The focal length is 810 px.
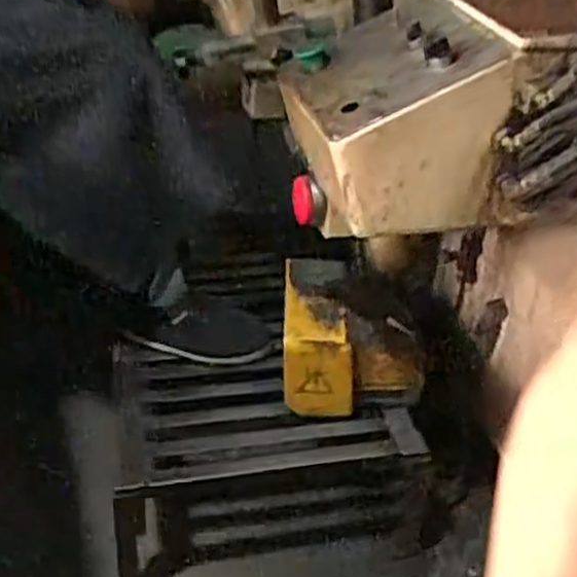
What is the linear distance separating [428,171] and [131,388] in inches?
23.46

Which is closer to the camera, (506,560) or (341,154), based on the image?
(506,560)

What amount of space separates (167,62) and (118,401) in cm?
49.9

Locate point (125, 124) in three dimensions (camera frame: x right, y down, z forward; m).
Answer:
(-0.219, -0.220, 1.106)

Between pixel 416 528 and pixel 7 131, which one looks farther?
pixel 416 528

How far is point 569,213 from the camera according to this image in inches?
39.79

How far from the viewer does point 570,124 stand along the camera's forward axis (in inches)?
30.47

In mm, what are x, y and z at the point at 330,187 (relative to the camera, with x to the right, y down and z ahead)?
(54, -128, 1034)

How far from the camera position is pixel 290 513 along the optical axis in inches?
52.21

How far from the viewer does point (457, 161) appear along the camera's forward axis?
35.88 inches

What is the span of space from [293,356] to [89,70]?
483 millimetres

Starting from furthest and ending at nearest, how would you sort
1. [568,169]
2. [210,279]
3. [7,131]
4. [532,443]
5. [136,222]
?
[210,279] > [136,222] > [7,131] > [568,169] > [532,443]

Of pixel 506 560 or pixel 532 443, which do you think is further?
pixel 532 443

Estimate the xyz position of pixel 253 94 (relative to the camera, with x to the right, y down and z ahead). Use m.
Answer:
(-0.061, -0.343, 1.441)

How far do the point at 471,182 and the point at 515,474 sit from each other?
0.596m

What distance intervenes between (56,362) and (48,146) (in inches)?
12.24

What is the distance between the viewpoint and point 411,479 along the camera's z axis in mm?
1346

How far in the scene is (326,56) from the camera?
99.7 centimetres

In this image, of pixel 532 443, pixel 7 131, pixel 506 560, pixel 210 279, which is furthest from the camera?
pixel 210 279

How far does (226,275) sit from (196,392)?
0.898 feet

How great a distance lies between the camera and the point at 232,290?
1510 mm

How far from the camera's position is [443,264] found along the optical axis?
1412 millimetres

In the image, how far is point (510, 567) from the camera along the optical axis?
36.4cm
